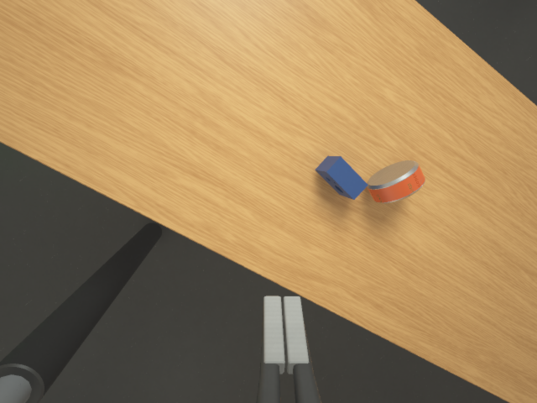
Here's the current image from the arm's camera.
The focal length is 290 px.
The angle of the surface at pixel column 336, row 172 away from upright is 89 deg.
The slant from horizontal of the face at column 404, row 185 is 14 deg.
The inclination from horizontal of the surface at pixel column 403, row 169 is 90 deg.
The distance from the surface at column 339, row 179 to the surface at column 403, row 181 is 0.094 m.
